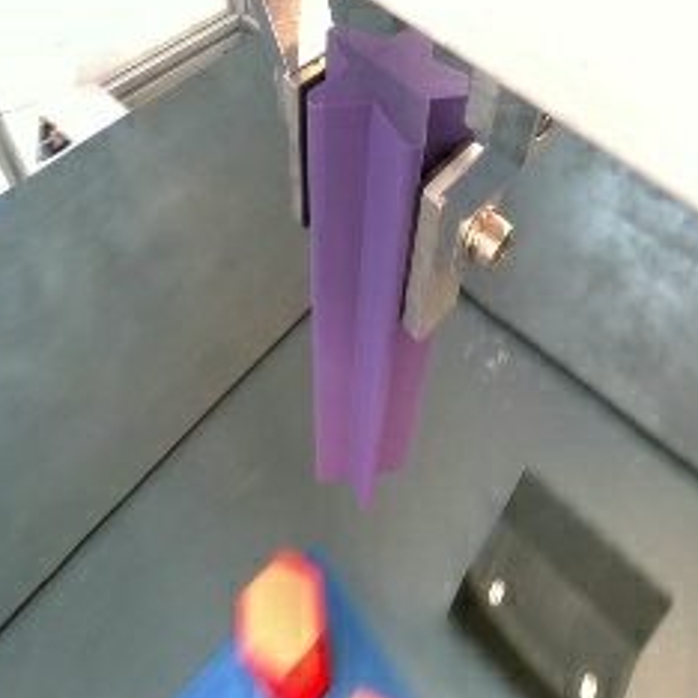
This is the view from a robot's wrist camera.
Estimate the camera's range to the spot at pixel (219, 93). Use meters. Close to 0.453 meters.
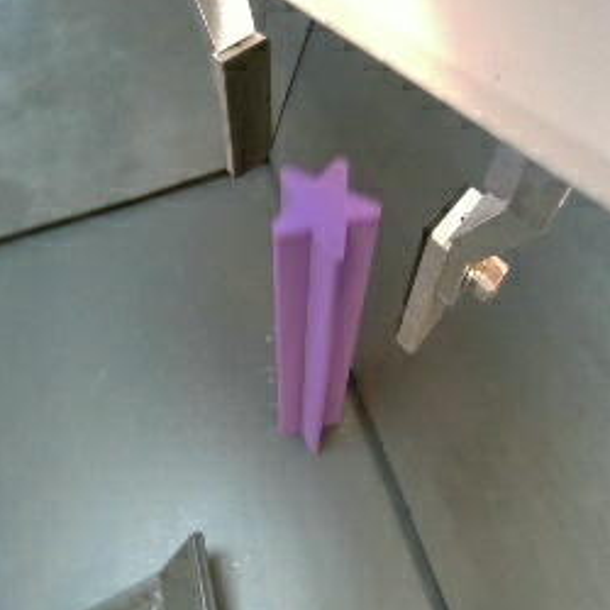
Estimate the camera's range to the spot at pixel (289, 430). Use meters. Close to 0.259 meters.
